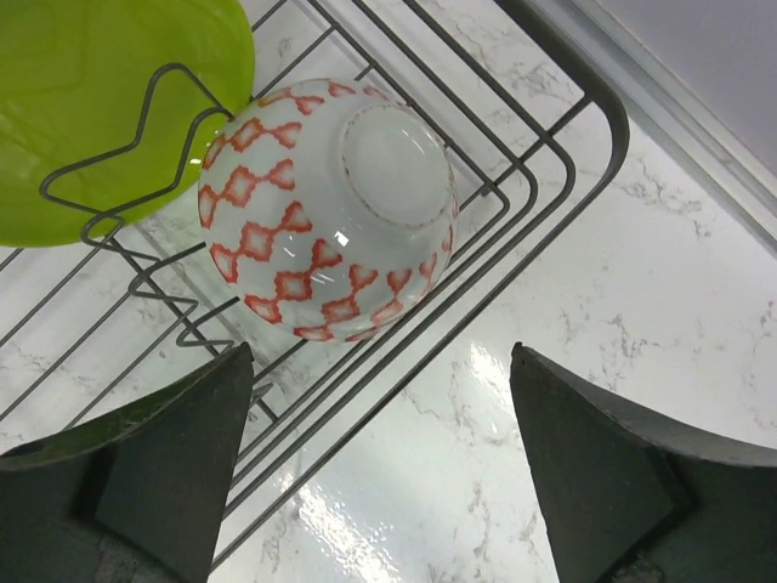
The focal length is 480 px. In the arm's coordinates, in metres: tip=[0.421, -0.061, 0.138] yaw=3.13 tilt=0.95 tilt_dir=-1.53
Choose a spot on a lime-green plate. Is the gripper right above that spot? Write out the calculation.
Lime-green plate: pixel (79, 60)
Spot straight below the gripper: (398, 346)
Gap right in the image ≈ -0.110 m
Gap up in the image ≈ 0.109 m
Image right, in the arm's axes = (cos(yaw), sin(yaw)) = (cos(3.13), sin(3.13)) = (-1.000, 0.012)
Image up, in the arm's axes = (-sin(yaw), cos(yaw)) = (-0.012, -1.000)
Move = gap right · image right + gap up · image up = -0.110 · (-1.000, 0.012) + 0.109 · (-0.012, -1.000) = (0.109, -0.110) m
New position = tip + move = (0.421, -0.061) + (0.109, -0.110) = (0.530, -0.171) m
Length of the move = √(0.109² + (-0.110)²) = 0.155 m
Lined up (within 0.02 m)? 0.155 ≥ 0.02, so no
